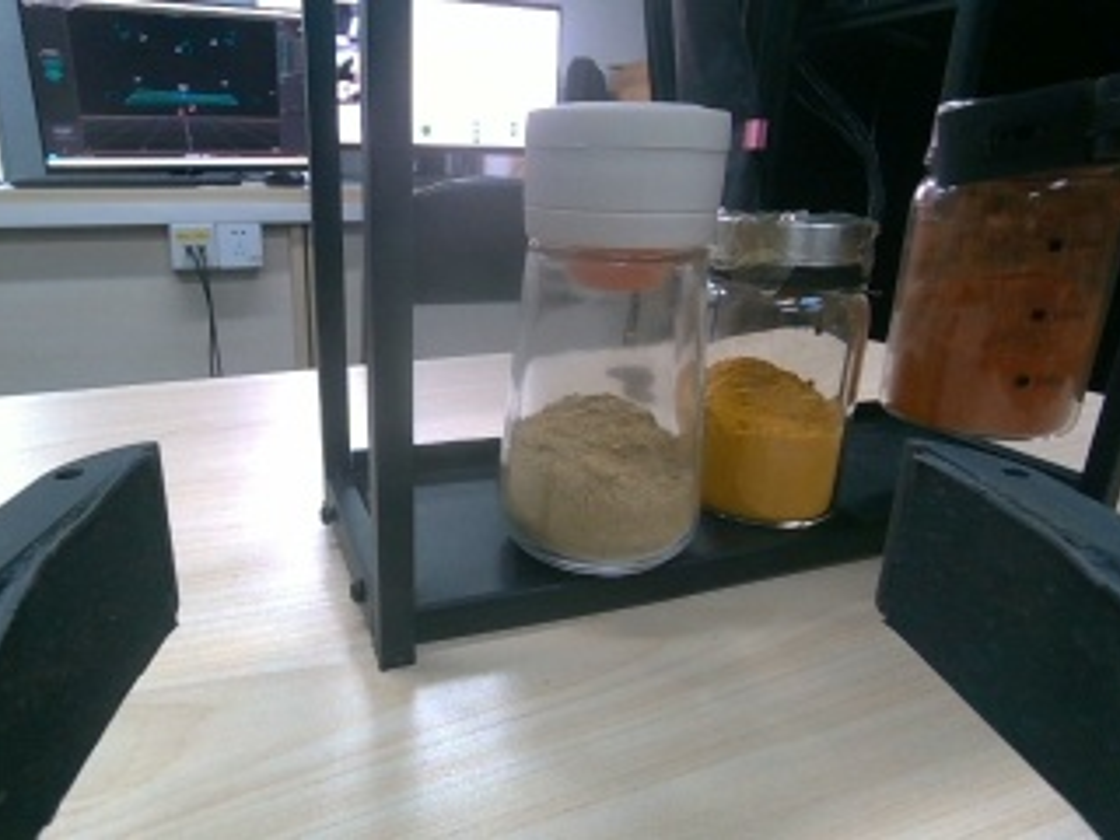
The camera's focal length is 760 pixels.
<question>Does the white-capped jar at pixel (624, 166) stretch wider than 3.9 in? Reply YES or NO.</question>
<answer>NO</answer>
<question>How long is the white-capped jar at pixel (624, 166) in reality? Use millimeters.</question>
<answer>~151 mm</answer>
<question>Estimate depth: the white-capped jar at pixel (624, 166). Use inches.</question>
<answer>~9.1 in</answer>
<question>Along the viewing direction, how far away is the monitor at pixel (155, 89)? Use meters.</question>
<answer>~1.724 m</answer>
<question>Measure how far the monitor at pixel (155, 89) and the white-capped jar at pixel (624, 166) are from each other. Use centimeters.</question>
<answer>~179.7 cm</answer>
